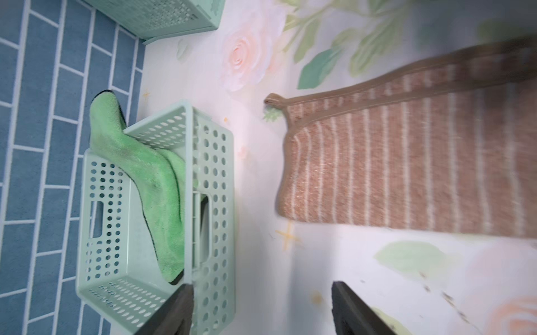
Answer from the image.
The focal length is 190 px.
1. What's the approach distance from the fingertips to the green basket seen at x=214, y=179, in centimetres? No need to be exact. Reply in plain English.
Along where the gripper points, the separation between its tips and the green basket seen at x=214, y=179 is 13 cm.
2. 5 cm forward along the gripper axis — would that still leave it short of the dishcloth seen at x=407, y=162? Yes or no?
Yes.
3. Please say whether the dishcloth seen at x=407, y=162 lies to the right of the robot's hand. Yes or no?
Yes.
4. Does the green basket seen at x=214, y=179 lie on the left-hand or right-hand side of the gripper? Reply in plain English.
Measured against the claw, the green basket seen at x=214, y=179 lies left.
